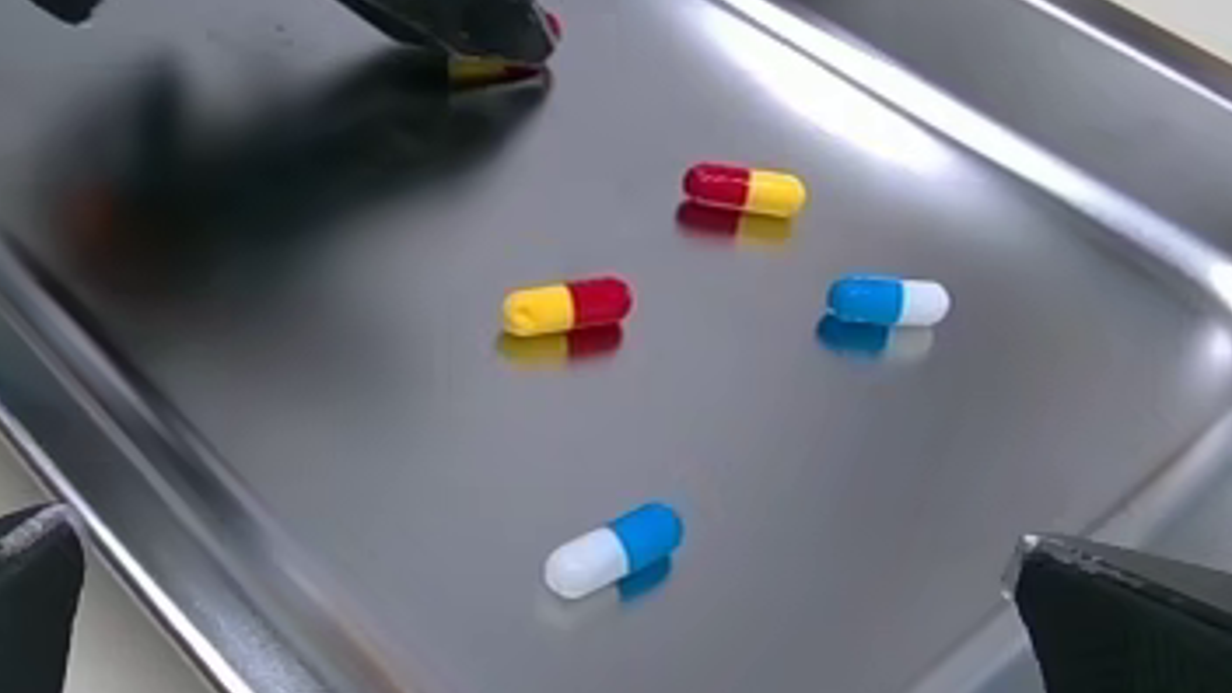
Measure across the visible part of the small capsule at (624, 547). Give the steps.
Real size ≈ 2.0 cm
Edge pixels: (547, 586), (676, 522)
Size in the image = √((676 - 547)² + (586 - 522)²) = 144 px
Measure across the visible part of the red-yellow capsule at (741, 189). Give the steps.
Real size ≈ 2.0 cm
Edge pixels: (684, 181), (801, 198)
Size in the image = √((801 - 684)² + (198 - 181)²) = 118 px
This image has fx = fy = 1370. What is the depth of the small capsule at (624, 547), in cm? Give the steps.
Distance from the camera = focal length · real size / size in the image = 1370 · 2.0 / 144 = 19.0 cm
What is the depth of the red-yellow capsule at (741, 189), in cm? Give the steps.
Distance from the camera = focal length · real size / size in the image = 1370 · 2.0 / 118 = 23.2 cm
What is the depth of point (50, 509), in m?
0.099
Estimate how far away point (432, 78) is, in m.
0.258
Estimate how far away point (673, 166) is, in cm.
24.6
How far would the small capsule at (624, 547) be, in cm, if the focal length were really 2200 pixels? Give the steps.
Distance from the camera = focal length · real size / size in the image = 2200 · 2.0 / 144 = 30.6 cm
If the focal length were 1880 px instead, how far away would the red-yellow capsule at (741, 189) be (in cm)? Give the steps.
Distance from the camera = focal length · real size / size in the image = 1880 · 2.0 / 118 = 31.9 cm
